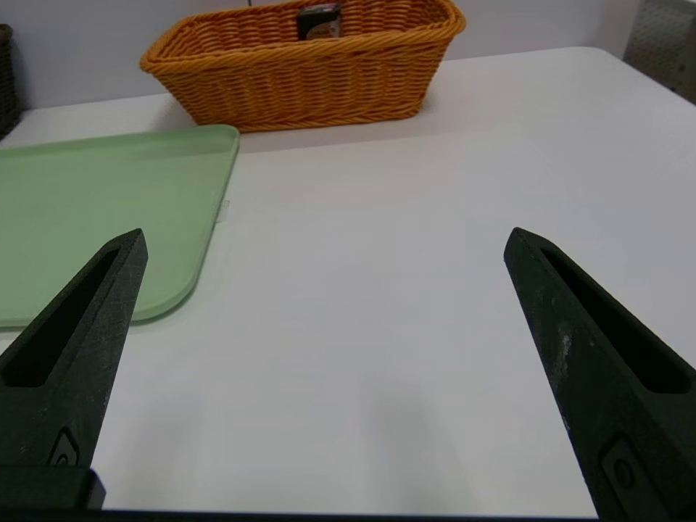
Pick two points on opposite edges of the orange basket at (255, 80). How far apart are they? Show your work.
Real span ≈ 25.4 cm
Edges: (153, 74), (443, 53)
Span in pixels = sqrt((443 - 153)^2 + (74 - 53)^2) = 291 px
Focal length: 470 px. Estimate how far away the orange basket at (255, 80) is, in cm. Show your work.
Distance from the camera = focal length * real span / span in pixels = 470 * 25.4 / 291 = 41.0 cm
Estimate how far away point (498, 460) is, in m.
0.19
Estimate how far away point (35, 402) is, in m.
0.07
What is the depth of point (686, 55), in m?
0.78
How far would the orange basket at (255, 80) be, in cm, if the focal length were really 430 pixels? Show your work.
Distance from the camera = focal length * real span / span in pixels = 430 * 25.4 / 291 = 37.5 cm
